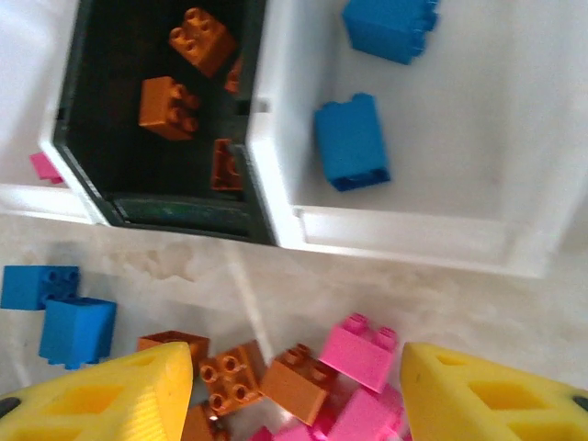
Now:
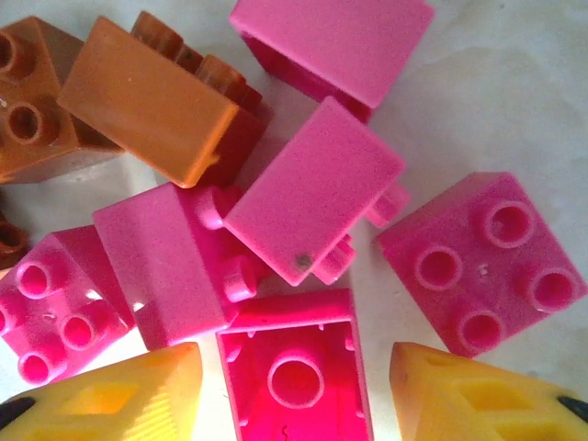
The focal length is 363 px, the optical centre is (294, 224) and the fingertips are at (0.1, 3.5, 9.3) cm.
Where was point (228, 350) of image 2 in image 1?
out of view
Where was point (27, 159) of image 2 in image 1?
[240, 406]
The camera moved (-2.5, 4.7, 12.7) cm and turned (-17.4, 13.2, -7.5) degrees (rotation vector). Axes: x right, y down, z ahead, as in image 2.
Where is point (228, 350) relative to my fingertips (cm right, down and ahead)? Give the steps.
Same point in image 1: out of view, so can't triangulate
Estimated depth ~ 8.2 cm
Right of the camera = (x - centre x) * depth / focal length = (228 - 294) * 8.2 / 363 = -1.5 cm
Down from the camera = (y - centre y) * depth / focal length = (350 - 224) * 8.2 / 363 = 2.8 cm
Offset = (right, down, depth) - fingertips = (-1.5, 2.8, 8.2) - (0.1, 3.5, 9.3) = (-1.6, -0.7, -1.1) cm
Would the fingertips close on that exact spot? maybe
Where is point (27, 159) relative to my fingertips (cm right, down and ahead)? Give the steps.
Same point in image 1: (240, 406)
Lens distortion: small
With the camera's turn undone = (240, 406) rotated by (17.4, -13.2, 7.5) degrees = (143, 277)
Shift in y = 277 - 159 = 118 px
Pixels from centre = 277 - 224 = 53 px
Depth = (focal length * move down - pixels from centre * move ahead) / shift = (363 * 4.7 - 53 * 12.7) / 118 = (1706.1 - 673.1) / 118 = 1033 / 118 = 8.8 cm
Right of the camera = (x - centre x) * depth / focal length = (27 - 294) * 8.8 / 363 = -6.5 cm
Down from the camera = (y - centre y) * depth / focal length = (159 - 224) * 8.8 / 363 = -1.6 cm
Offset = (right, down, depth) - fingertips = (-6.5, -1.6, 8.8) - (0.1, 3.5, 9.3) = (-6.6, -5.1, -0.5) cm
Would the fingertips close on that exact spot? no
